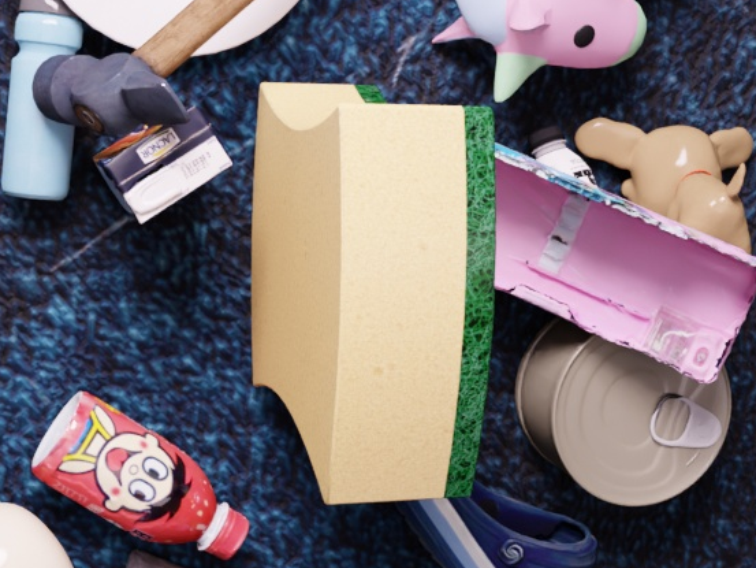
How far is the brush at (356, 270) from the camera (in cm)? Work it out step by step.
Edge pixels: (371, 86), (371, 503)
Physical size across the view ≈ 23.4 cm
Size in pixels = 503 - 86 = 417 px
Focal length ≈ 1250 px
Distance = focal length * physical size / size in pixels = 1250 * 23.4 / 417 = 70.1 cm
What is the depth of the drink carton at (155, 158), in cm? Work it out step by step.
Edge pixels: (113, 193), (212, 130)
Physical size across the view ≈ 6.8 cm
Size in pixels = sqrt((212 - 113)^2 + (193 - 130)^2) = 117 px
Distance = focal length * physical size / size in pixels = 1250 * 6.8 / 117 = 72.6 cm
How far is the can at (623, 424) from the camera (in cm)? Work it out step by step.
Edge pixels: (515, 388), (720, 451)
Physical size across the view ≈ 14.6 cm
Size in pixels = sqrt((720 - 515)^2 + (451 - 388)^2) = 214 px
Distance = focal length * physical size / size in pixels = 1250 * 14.6 / 214 = 85.3 cm
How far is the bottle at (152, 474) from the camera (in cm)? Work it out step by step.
Edge pixels: (48, 428), (243, 543)
Physical size across the view ≈ 14.2 cm
Size in pixels = sqrt((243 - 48)^2 + (543 - 428)^2) = 226 px
Distance = focal length * physical size / size in pixels = 1250 * 14.2 / 226 = 78.5 cm
